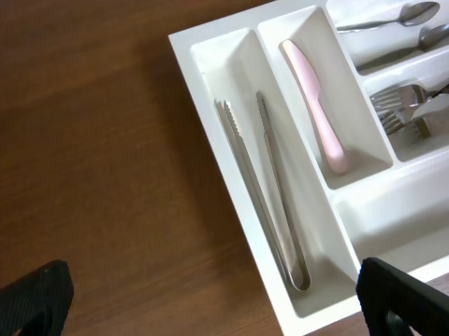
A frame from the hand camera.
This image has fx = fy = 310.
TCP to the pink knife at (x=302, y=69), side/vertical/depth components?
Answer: 10.5 cm right, 1.8 cm up, 31.7 cm forward
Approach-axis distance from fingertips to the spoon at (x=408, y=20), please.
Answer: 36.2 cm
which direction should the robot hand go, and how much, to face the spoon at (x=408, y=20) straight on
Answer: 24.6 cm right, 7.4 cm up
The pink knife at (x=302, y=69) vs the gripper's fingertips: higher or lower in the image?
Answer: higher
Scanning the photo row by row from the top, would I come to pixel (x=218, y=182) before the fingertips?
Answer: yes
